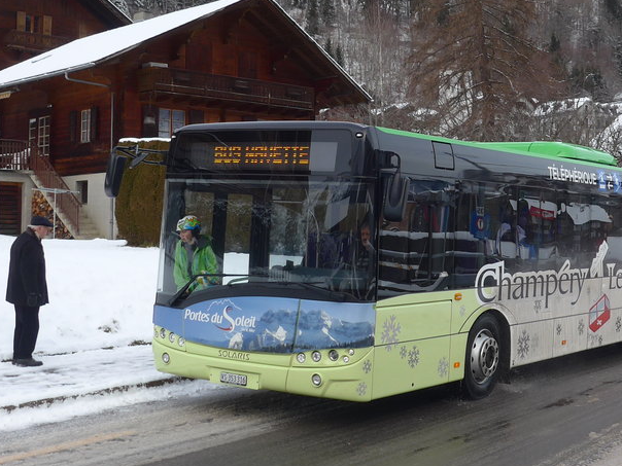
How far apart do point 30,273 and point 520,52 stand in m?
21.2

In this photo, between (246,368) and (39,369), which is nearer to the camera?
(246,368)

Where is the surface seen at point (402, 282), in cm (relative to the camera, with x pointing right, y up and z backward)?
(85, -46, -784)

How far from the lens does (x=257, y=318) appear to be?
786 centimetres

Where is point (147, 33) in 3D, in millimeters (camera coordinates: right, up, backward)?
(-6115, 7558, -32078)

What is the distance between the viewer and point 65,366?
35.2 ft

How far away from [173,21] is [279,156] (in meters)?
27.1

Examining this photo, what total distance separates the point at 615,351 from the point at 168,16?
27.5 metres

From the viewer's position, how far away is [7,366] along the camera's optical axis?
1068cm

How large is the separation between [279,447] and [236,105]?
2920 centimetres

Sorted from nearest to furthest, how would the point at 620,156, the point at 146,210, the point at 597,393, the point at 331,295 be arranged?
the point at 331,295, the point at 597,393, the point at 146,210, the point at 620,156

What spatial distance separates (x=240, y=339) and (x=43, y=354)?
457 centimetres

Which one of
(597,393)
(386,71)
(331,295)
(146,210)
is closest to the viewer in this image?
(331,295)

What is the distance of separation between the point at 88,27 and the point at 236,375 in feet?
154

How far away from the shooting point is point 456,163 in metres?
8.64

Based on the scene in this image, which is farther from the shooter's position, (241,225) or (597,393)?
(597,393)

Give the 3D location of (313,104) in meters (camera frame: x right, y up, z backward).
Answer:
(0.13, 5.86, -38.13)

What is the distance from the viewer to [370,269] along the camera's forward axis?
7543mm

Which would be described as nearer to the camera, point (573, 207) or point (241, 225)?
point (241, 225)

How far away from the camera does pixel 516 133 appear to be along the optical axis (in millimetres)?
29600

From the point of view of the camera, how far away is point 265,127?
8101 millimetres

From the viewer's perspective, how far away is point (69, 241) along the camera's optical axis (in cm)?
2565

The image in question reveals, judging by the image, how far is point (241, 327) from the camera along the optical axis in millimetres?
7949
